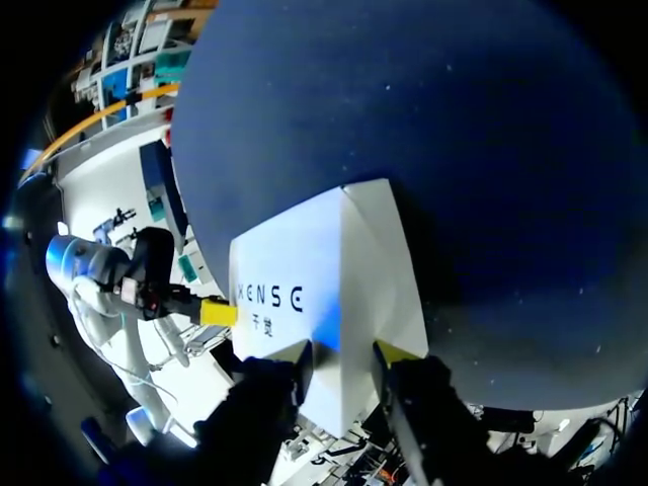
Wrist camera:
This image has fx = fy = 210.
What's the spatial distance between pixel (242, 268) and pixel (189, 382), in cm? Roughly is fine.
348
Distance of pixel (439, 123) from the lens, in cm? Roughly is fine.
9
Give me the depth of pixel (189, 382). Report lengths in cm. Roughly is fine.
221
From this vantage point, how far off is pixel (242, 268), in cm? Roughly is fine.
19
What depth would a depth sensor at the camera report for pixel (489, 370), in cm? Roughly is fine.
13
